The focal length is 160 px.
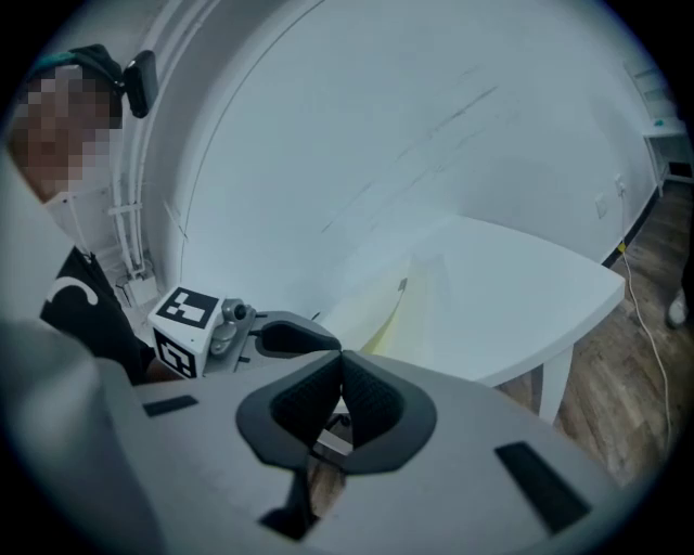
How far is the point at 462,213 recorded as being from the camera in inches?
20.55

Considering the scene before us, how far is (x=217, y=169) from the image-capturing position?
0.80 meters

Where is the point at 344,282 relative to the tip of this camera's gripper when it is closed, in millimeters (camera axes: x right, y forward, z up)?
(-8, 703, 13)

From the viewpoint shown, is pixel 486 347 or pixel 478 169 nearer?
pixel 486 347

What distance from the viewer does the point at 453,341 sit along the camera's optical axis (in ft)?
0.56

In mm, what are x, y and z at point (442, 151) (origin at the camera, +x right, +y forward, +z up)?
(346, 459, 446)

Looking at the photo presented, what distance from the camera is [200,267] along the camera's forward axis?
132.7cm

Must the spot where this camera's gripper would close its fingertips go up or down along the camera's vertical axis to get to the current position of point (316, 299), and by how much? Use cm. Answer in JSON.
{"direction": "down", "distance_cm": 9.3}

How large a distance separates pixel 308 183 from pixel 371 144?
318mm

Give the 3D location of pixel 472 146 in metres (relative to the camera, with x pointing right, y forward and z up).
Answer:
(0.451, 0.413, 0.461)

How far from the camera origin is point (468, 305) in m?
0.20

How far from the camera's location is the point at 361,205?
0.64 meters

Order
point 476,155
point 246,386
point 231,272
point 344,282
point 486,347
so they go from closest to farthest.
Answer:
point 246,386 → point 486,347 → point 476,155 → point 344,282 → point 231,272

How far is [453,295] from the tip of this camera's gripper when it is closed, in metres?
0.23

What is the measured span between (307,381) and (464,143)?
0.77 meters

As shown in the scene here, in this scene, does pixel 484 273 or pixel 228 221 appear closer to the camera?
pixel 484 273

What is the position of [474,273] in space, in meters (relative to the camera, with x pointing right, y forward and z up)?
(0.216, 0.238, 0.001)

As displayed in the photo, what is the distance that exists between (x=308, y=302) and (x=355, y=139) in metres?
0.86

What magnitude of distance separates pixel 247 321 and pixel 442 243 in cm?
50.5

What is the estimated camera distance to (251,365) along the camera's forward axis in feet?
0.43

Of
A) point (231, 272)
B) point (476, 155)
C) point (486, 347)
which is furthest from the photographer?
point (231, 272)

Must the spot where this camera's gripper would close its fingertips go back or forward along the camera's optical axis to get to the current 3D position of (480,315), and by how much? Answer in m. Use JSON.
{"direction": "forward", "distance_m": 0.060}

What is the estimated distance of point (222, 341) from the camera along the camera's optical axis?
13.1 cm

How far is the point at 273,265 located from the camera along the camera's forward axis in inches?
36.81

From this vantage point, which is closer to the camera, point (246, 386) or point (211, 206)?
point (246, 386)

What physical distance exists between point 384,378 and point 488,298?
0.657ft

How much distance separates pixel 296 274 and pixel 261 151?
69.8 cm
